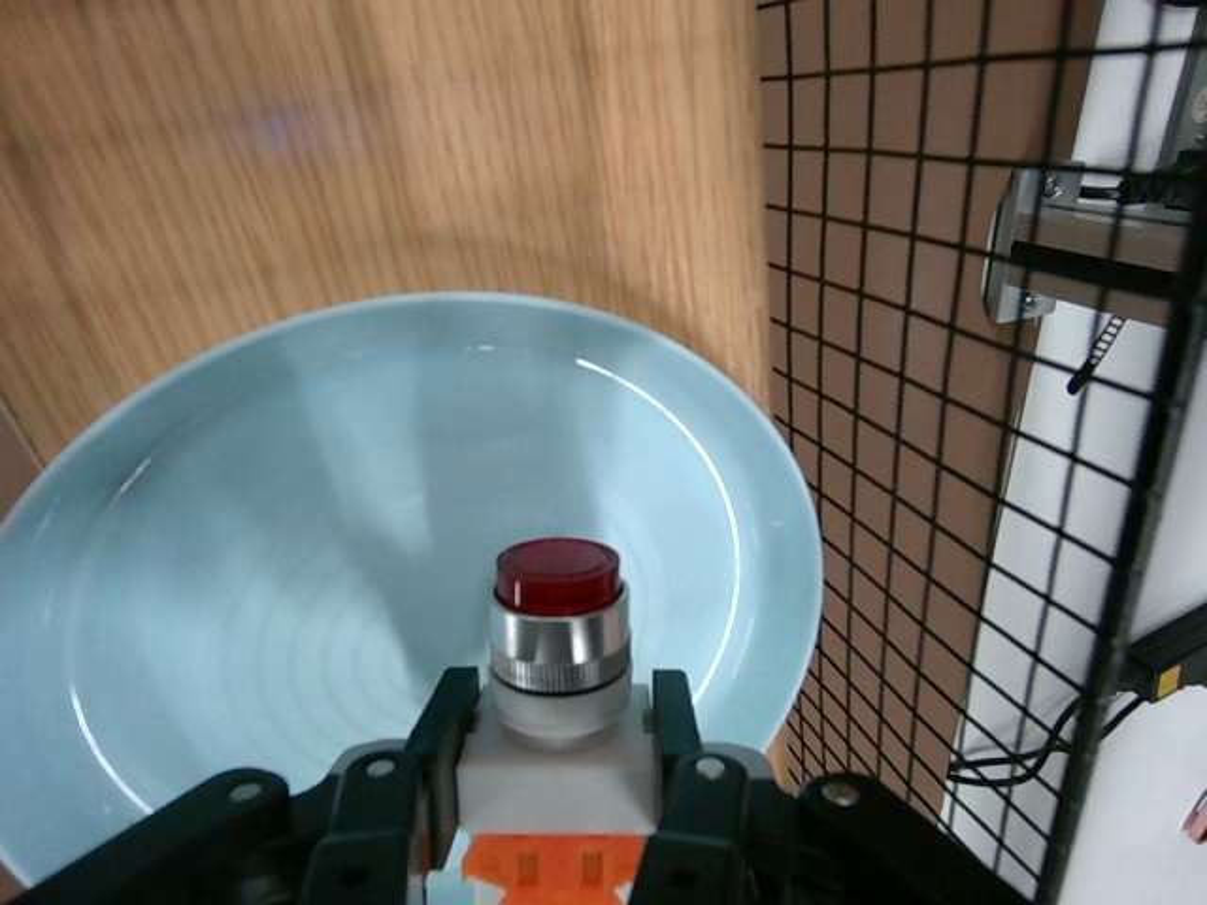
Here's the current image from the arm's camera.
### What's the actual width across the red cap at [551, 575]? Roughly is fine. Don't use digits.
two centimetres

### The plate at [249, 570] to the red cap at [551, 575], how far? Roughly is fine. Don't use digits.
seven centimetres

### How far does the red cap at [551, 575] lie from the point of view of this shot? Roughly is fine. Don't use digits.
thirteen centimetres

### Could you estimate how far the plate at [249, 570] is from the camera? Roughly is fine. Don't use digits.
fifteen centimetres

